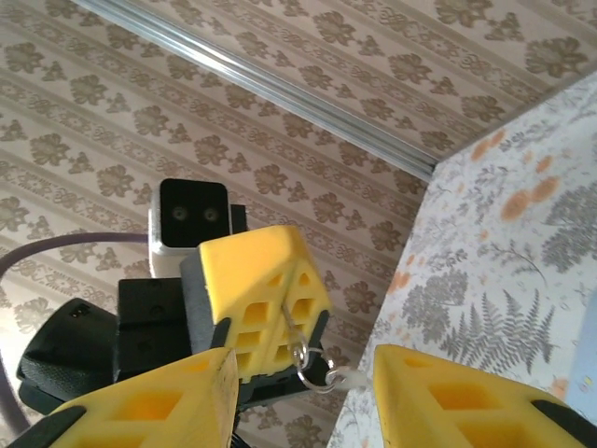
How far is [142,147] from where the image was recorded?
729 mm

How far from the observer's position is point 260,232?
0.448 feet

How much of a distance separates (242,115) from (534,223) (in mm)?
585

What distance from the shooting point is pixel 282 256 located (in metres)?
0.13

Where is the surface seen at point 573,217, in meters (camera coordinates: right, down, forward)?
(0.254, -0.005, 0.336)

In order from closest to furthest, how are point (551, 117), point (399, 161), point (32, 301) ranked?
point (551, 117)
point (32, 301)
point (399, 161)

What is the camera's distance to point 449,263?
0.51 metres

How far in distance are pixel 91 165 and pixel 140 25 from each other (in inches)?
12.29

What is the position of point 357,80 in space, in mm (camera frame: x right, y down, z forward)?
(103, -261, 664)

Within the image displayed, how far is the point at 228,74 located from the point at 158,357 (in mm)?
721

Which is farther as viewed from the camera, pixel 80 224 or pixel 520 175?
pixel 80 224

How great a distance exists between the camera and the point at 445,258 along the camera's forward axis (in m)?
0.53

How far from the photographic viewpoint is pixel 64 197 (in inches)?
27.14

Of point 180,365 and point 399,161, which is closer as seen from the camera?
point 180,365

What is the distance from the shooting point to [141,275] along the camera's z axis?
690 mm

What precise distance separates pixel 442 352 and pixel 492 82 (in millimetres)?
392

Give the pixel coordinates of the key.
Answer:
[301,354]

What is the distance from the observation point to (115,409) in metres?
0.06
